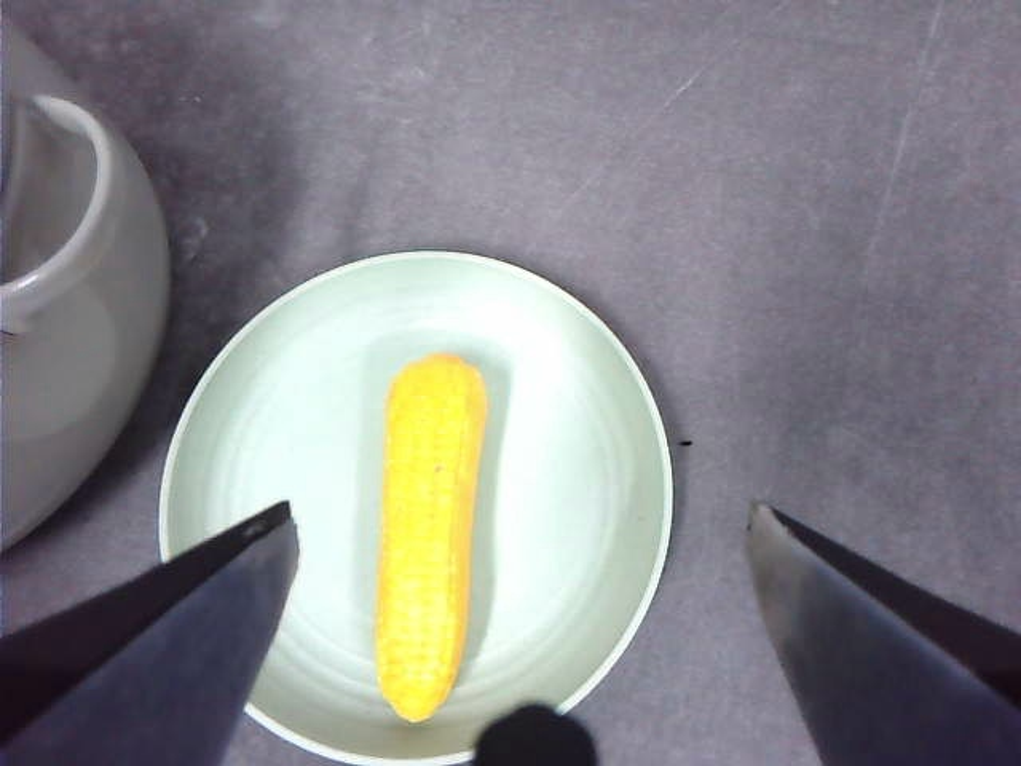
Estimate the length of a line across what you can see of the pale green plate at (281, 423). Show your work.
Real size ~ 19.0 cm
Edge pixels: (302, 286), (532, 699)
Size in pixels = sqrt((532 - 302)**2 + (699 - 286)**2) = 473 px
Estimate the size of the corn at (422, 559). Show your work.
Real size ~ 13.3 cm
Edge pixels: (408, 718), (441, 354)
Size in pixels = sqrt((441 - 408)**2 + (718 - 354)**2) = 365 px
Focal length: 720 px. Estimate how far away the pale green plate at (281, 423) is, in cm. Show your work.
Distance = focal length * real size / size in pixels = 720 * 19.0 / 473 = 28.9 cm
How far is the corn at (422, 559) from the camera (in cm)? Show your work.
Distance = focal length * real size / size in pixels = 720 * 13.3 / 365 = 26.2 cm
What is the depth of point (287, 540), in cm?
12.3
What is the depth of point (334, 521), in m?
0.300
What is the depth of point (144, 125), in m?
0.363
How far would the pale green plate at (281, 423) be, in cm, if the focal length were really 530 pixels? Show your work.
Distance = focal length * real size / size in pixels = 530 * 19.0 / 473 = 21.3 cm
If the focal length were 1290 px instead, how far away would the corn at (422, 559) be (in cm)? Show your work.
Distance = focal length * real size / size in pixels = 1290 * 13.3 / 365 = 47.0 cm
